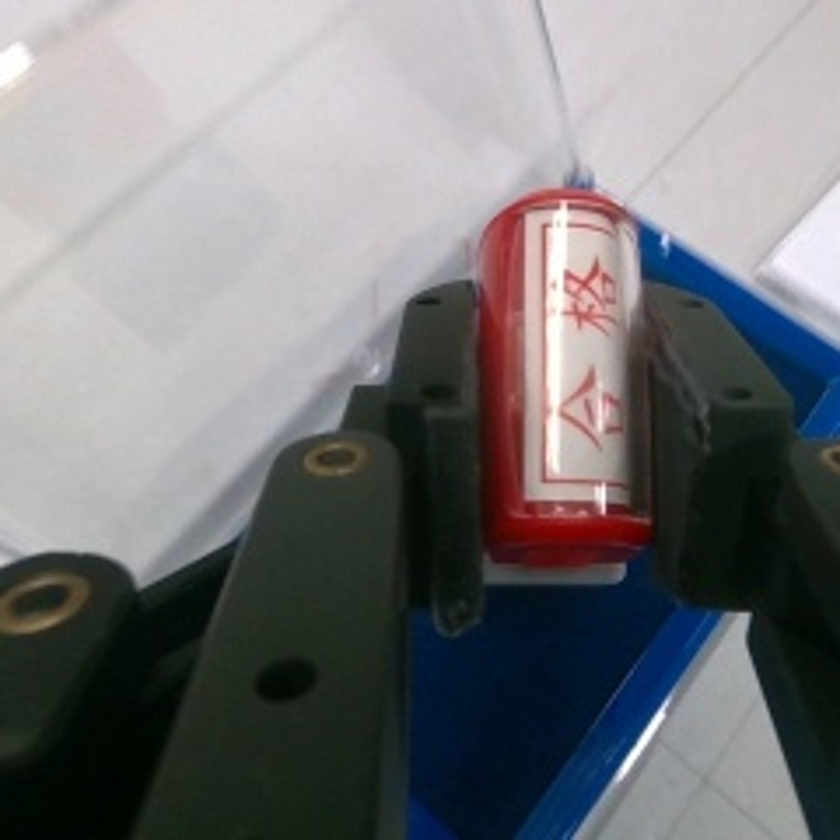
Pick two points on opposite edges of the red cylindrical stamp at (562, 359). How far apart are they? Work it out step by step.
Real span ≈ 5.1 cm
Endpoints: (558, 190), (568, 564)
Apparent span = sqrt((568 - 558)^2 + (564 - 190)^2) = 374 px
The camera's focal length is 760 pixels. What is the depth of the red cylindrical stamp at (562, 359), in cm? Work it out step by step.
Distance from the camera = focal length * real span / apparent span = 760 * 5.1 / 374 = 10.4 cm
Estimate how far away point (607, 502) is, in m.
0.095
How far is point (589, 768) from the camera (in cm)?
13.4
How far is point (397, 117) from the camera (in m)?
0.203
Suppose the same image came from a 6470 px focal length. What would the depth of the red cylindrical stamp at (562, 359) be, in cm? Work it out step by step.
Distance from the camera = focal length * real span / apparent span = 6470 * 5.1 / 374 = 88.2 cm
